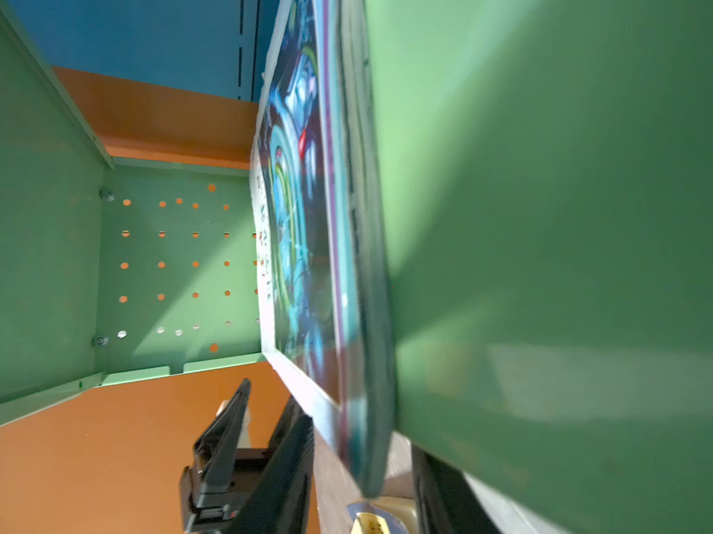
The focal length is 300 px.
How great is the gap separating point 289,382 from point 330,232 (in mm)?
104

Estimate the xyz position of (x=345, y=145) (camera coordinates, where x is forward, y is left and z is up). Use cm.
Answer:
(7.9, 0.3, 3.0)

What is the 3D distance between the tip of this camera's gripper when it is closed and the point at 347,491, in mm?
480

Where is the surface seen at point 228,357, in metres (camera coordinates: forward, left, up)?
(0.304, 0.128, -0.084)

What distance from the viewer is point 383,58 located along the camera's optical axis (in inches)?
2.83

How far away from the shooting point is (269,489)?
66 mm

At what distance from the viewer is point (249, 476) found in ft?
0.936

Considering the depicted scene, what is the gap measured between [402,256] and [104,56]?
0.303 meters

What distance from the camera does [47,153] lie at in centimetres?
20.3

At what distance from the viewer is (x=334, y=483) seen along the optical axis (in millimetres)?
540

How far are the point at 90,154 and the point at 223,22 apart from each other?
0.533 feet

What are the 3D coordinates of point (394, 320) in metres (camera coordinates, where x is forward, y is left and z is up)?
(0.079, -0.010, -0.013)

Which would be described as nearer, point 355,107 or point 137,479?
point 355,107

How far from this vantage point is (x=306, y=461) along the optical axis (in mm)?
82

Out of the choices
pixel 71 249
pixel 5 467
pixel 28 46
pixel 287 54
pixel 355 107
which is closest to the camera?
pixel 355 107

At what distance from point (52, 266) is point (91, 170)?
0.105 meters

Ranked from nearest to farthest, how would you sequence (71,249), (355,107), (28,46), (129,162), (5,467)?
(355,107) < (28,46) < (71,249) < (129,162) < (5,467)

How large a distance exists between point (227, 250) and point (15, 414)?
7.75 inches

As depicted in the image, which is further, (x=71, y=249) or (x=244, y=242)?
(x=244, y=242)

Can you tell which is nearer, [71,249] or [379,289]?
[379,289]

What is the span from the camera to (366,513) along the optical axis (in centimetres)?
36.9

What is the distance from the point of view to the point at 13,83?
168mm

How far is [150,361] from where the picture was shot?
28.6 centimetres

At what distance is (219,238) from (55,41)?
0.182m

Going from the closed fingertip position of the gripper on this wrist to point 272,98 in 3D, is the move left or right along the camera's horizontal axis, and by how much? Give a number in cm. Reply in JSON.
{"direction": "left", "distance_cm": 5.3}

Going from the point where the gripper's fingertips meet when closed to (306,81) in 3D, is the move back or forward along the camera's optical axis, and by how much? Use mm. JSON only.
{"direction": "forward", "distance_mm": 22}

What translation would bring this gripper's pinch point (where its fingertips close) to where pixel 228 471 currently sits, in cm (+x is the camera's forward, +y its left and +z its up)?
(16.0, 10.7, -11.1)
